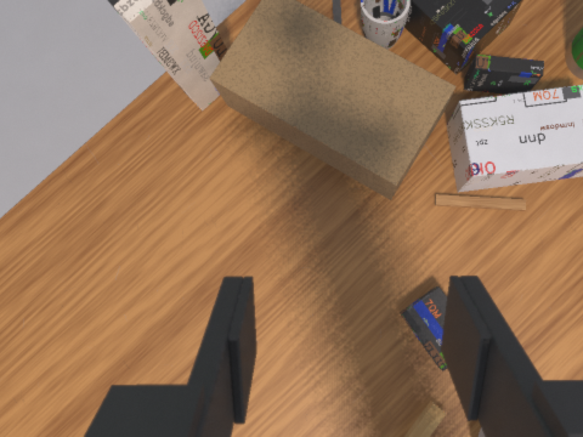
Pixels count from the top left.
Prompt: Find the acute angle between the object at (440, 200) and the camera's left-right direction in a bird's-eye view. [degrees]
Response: 5

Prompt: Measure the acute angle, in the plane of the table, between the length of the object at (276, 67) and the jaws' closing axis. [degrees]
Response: 32

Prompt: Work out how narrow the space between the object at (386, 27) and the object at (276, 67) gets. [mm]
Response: 20

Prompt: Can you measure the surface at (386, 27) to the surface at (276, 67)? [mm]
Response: 109

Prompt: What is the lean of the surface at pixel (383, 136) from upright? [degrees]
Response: 90

